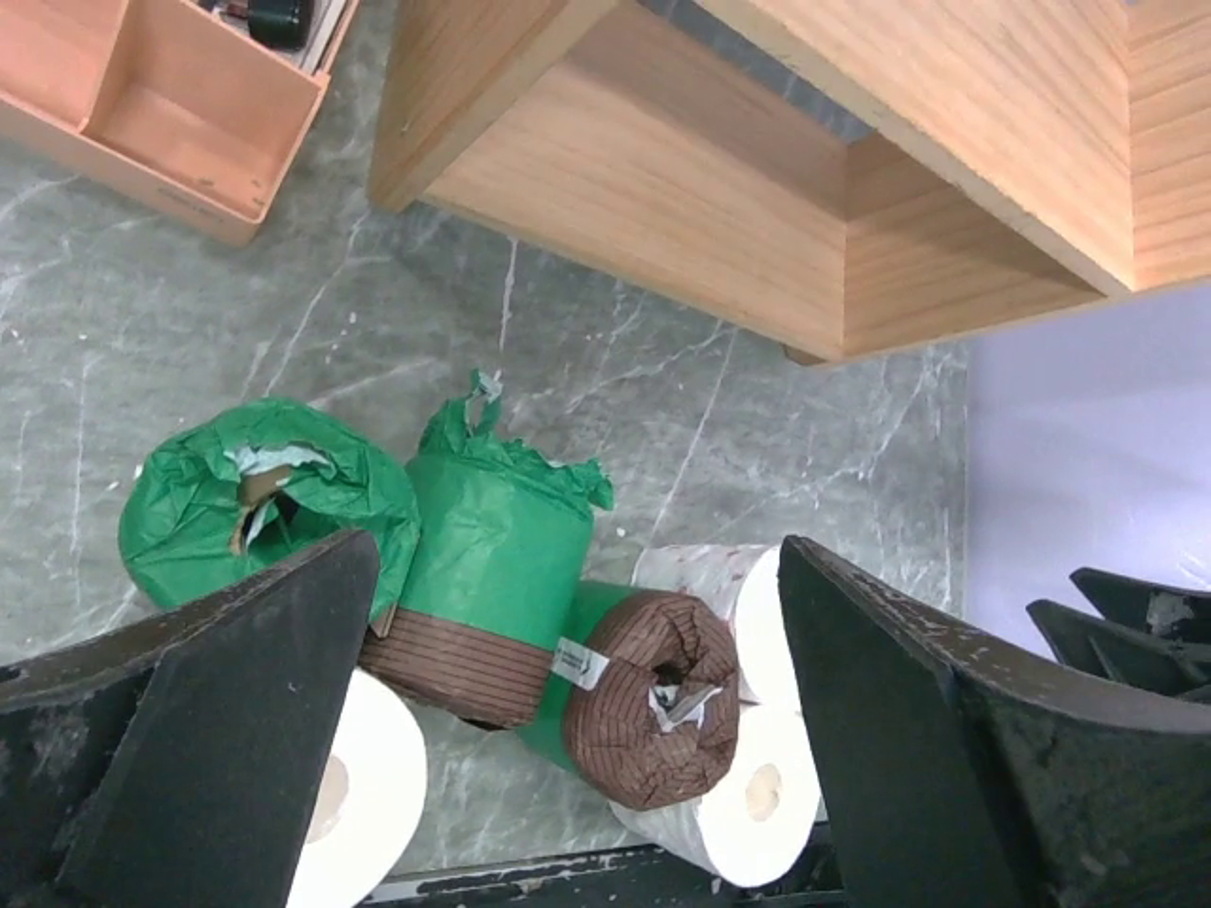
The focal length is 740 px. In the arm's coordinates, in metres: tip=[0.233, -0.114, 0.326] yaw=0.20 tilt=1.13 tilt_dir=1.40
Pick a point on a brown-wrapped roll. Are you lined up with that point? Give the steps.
Brown-wrapped roll: pixel (663, 642)
Spot straight below the gripper: (261, 552)
Offset right in the picture ≈ 0.183 m
Offset up in the picture ≈ -0.048 m
Picture right, in the arm's axes = (cos(yaw), sin(yaw)) = (cos(0.20), sin(0.20)) = (0.980, 0.199)
Picture up, in the arm's axes = (-sin(yaw), cos(yaw)) = (-0.199, 0.980)
Move = offset right × picture right + offset up × picture up = 0.183 × (0.980, 0.199) + (-0.048) × (-0.199, 0.980) = (0.189, -0.011) m
New position = tip + move = (0.233, -0.114) + (0.189, -0.011) = (0.422, -0.125) m
Distance to move = √(0.189² + (-0.011)²) = 0.189 m
Lined up (within 0.02 m)? 0.189 ≥ 0.02, so no
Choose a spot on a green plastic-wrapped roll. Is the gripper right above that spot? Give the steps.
Green plastic-wrapped roll: pixel (250, 487)
Spot straight below the gripper: (261, 552)
Offset right in the picture ≈ -0.031 m
Offset up in the picture ≈ 0.026 m
Picture right, in the arm's axes = (cos(yaw), sin(yaw)) = (cos(0.20), sin(0.20)) = (0.980, 0.199)
Picture up, in the arm's axes = (-sin(yaw), cos(yaw)) = (-0.199, 0.980)
Move = offset right × picture right + offset up × picture up = -0.031 × (0.980, 0.199) + 0.026 × (-0.199, 0.980) = (-0.036, 0.019) m
New position = tip + move = (0.233, -0.114) + (-0.036, 0.019) = (0.197, -0.095) m
Distance to move = √((-0.036)² + 0.019²) = 0.041 m
Lined up (within 0.02 m)? 0.041 ≥ 0.02, so no
